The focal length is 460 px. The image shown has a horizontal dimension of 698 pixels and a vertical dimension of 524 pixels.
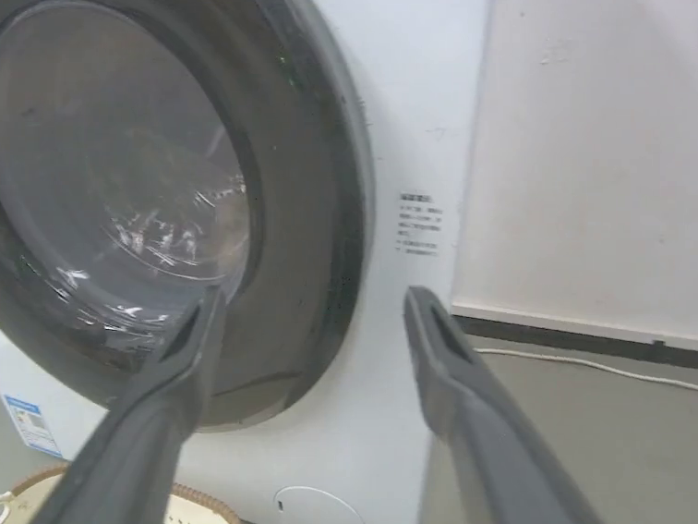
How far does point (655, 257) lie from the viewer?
2.743 ft

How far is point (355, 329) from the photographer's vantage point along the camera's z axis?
1.260ft

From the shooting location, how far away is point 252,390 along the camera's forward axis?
1.282ft

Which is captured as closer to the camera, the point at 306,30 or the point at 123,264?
the point at 306,30

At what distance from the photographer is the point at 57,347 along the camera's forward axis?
460 millimetres

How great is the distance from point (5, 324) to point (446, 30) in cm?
52.7

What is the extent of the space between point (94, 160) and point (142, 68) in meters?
0.12

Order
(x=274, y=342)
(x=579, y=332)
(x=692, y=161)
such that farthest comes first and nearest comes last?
(x=579, y=332), (x=692, y=161), (x=274, y=342)

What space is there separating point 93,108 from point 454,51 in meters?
0.32

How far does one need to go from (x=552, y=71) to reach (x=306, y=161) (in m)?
0.63

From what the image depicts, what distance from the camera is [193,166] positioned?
39.9 centimetres

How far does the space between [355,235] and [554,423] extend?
0.67m

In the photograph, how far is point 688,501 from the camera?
2.157ft

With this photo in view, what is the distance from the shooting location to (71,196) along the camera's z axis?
455 millimetres

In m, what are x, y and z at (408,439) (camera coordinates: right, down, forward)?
(0.055, 0.167, 0.426)

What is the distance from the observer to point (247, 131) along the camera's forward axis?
29.5 centimetres

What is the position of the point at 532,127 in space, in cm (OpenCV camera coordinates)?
(30.6, -22.5, 79.5)

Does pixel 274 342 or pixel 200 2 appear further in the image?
pixel 274 342

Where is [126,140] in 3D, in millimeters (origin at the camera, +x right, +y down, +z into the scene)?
(-211, -115, 410)

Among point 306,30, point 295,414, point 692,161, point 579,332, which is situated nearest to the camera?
point 306,30

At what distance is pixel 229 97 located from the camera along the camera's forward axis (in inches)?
11.43

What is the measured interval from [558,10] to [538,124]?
0.553 ft

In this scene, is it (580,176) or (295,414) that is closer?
(295,414)
